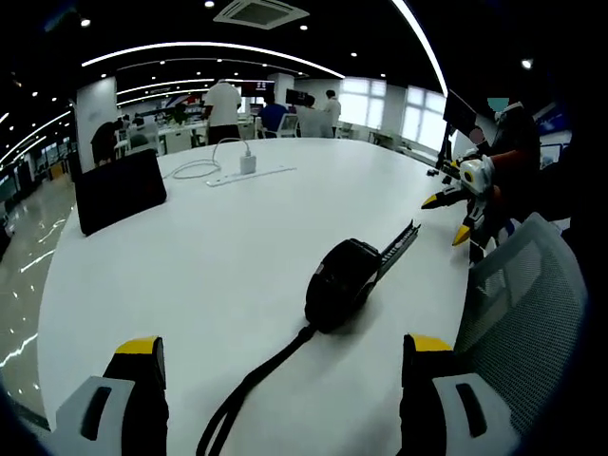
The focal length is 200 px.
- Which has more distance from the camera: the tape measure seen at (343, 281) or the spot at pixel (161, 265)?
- the spot at pixel (161, 265)
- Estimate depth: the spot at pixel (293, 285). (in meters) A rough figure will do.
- about 0.25 m
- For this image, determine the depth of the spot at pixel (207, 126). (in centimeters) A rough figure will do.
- about 246 cm
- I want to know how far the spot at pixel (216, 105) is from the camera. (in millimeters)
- about 2257 mm
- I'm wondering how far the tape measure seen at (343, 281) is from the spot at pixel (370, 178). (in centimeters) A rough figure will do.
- about 61 cm
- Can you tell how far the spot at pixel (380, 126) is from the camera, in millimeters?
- about 4709 mm
